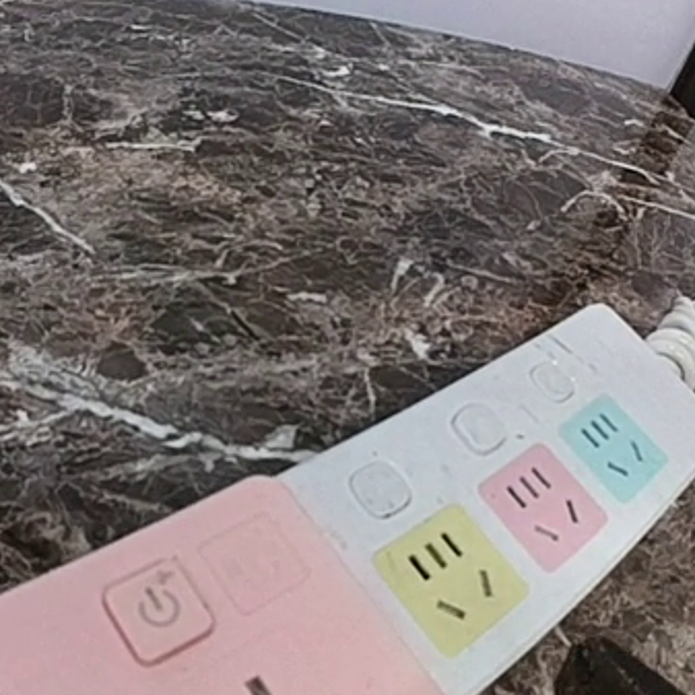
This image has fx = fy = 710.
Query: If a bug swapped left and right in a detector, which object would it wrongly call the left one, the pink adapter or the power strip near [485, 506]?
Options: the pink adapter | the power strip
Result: the power strip
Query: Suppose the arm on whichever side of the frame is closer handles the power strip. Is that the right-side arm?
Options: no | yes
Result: yes
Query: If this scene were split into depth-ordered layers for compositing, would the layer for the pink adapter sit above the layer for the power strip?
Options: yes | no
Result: yes
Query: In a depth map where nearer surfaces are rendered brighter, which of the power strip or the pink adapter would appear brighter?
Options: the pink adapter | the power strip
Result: the pink adapter
